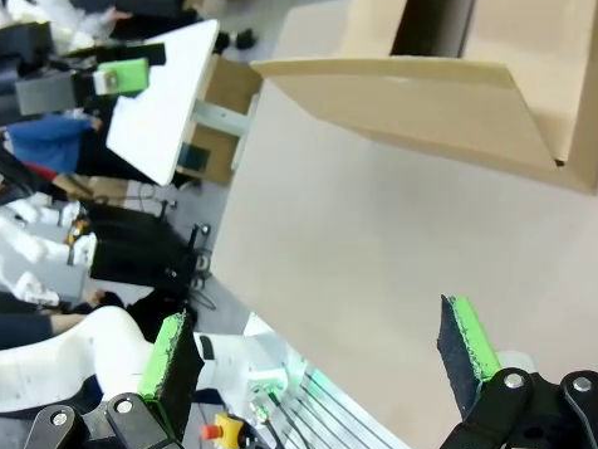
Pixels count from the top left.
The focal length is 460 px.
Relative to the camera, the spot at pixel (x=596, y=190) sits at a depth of 38.8 centimeters.
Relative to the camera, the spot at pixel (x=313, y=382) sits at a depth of 85.8 centimeters.
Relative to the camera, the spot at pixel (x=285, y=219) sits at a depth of 80.5 centimeters.
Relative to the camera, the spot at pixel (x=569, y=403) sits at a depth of 9.1 centimeters.
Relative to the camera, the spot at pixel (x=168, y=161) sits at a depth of 158.6 centimeters.
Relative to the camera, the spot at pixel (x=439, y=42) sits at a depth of 58.0 centimeters.
